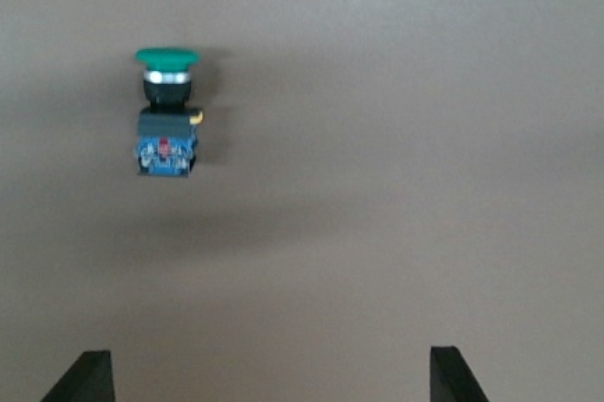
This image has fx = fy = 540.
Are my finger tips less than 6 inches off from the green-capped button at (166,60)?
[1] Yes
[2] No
2
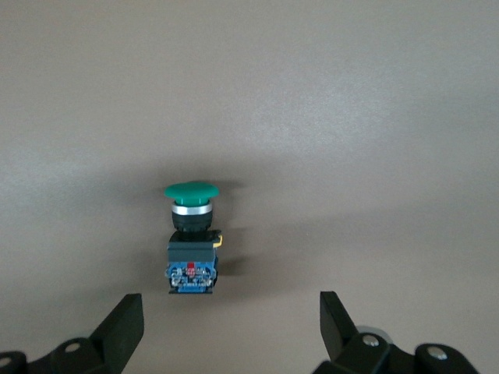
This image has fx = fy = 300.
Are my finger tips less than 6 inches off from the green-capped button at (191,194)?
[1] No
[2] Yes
2
